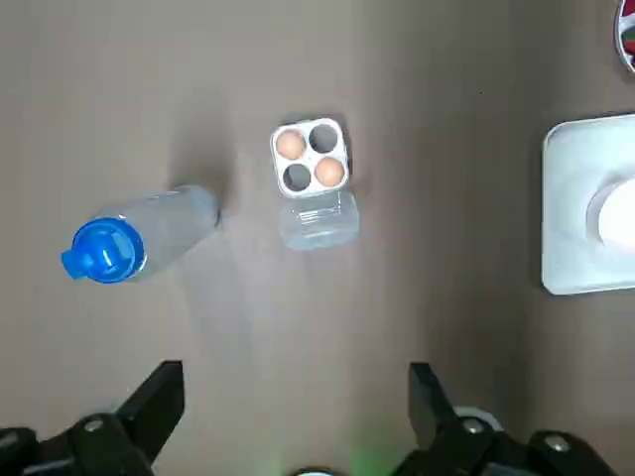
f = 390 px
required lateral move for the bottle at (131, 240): left
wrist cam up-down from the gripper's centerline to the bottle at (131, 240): up by 2.7cm
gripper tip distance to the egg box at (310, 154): 43.3cm
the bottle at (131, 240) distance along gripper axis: 20.8cm
